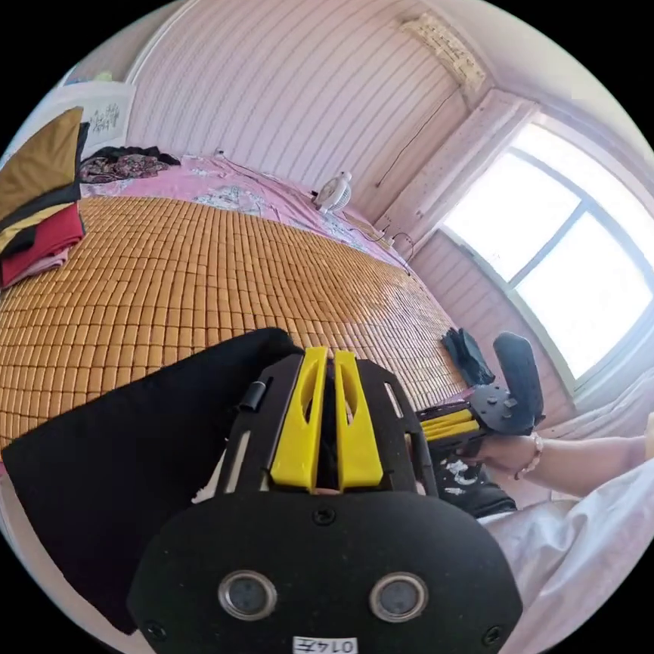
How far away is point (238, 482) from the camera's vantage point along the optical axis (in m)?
0.052

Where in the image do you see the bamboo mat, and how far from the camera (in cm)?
(193,280), 47.7 cm

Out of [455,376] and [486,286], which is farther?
[486,286]

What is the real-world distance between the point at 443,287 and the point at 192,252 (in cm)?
223.8

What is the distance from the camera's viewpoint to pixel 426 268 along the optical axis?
220.7 centimetres

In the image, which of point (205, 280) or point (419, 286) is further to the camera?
point (419, 286)

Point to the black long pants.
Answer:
[118,462]

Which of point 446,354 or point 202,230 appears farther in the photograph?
point 446,354

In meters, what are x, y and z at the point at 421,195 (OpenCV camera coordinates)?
(1.122, -1.617, 2.173)

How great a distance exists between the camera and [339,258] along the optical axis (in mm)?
1025

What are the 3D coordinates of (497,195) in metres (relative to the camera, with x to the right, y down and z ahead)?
(1.856, -1.519, 1.653)

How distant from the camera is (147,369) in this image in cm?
28.9

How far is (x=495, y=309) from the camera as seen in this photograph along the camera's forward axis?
1644 millimetres

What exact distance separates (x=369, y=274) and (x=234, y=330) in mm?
824

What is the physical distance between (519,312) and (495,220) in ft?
3.474

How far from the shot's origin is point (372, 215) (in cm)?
257.5

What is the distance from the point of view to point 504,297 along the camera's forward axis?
5.194ft

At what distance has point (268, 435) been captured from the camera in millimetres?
67

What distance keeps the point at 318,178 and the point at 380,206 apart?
0.909 m
